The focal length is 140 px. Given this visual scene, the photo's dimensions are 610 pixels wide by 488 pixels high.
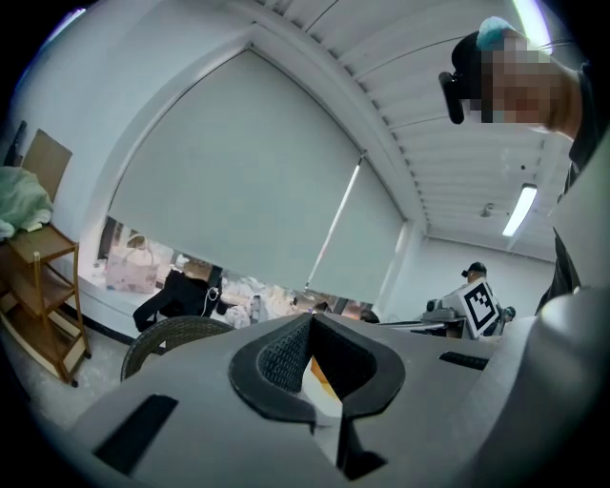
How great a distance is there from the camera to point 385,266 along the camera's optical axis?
2.242 metres

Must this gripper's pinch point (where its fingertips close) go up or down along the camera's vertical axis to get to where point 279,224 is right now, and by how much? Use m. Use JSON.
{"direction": "up", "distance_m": 0.200}

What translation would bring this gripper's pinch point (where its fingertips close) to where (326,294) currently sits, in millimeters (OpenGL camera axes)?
(208, -525, -1452)

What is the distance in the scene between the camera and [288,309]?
1.138m

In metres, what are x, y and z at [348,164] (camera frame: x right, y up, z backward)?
(0.446, 0.854, -1.424)

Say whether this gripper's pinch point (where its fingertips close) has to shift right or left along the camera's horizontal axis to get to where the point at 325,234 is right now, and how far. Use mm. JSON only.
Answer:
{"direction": "right", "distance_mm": 171}

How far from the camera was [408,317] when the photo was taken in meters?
2.233

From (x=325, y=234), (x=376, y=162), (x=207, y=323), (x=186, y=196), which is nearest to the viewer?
(x=207, y=323)

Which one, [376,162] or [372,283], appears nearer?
[376,162]

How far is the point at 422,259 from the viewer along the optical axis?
8.474ft

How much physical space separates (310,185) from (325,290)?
1.094m

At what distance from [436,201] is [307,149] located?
2326 millimetres

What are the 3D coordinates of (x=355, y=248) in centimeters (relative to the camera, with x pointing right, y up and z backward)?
(59.3, -6.7, -170.2)

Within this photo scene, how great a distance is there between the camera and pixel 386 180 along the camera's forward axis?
5.898 feet

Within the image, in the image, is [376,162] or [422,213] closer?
[376,162]

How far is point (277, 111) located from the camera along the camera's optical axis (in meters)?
0.924

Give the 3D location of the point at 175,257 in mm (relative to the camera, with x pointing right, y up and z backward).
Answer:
(-1079, -124, -941)

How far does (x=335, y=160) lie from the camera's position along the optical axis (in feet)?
4.349

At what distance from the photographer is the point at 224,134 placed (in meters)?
0.769

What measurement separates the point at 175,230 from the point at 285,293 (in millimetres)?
1124

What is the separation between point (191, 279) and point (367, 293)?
2.175 metres

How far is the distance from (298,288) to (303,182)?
3.175ft

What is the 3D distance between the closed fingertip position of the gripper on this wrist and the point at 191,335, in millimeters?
620

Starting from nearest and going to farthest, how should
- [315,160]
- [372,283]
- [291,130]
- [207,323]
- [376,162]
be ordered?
1. [207,323]
2. [291,130]
3. [315,160]
4. [376,162]
5. [372,283]

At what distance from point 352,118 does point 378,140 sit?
0.393 m

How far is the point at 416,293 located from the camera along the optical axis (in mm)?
2504

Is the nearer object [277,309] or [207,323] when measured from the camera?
[207,323]
